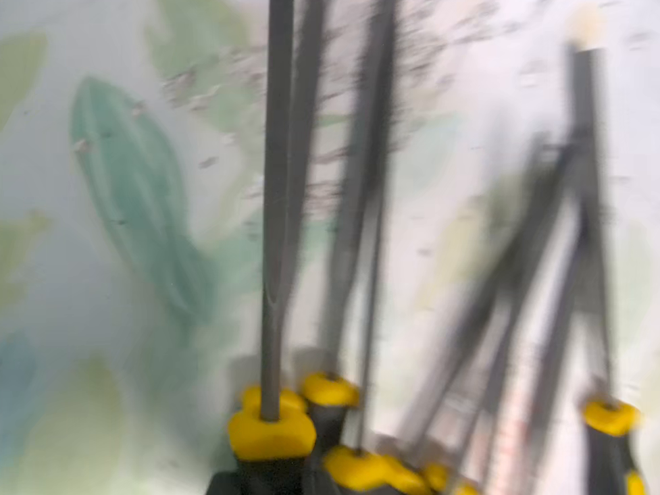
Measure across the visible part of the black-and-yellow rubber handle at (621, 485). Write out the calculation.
Actual size ≈ 2.0 cm
Endpoints: (588, 489), (644, 484)
Apparent size = √((644 - 588)² + (489 - 484)²) = 56 px
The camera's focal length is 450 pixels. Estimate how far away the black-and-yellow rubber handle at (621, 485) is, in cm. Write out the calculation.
Depth = focal length × actual size / apparent size = 450 × 2.0 / 56 = 16.1 cm
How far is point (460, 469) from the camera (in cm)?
14.5
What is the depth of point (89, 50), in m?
0.11
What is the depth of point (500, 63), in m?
0.14
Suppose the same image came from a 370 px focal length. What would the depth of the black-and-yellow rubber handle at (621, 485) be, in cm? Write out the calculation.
Depth = focal length × actual size / apparent size = 370 × 2.0 / 56 = 13.2 cm
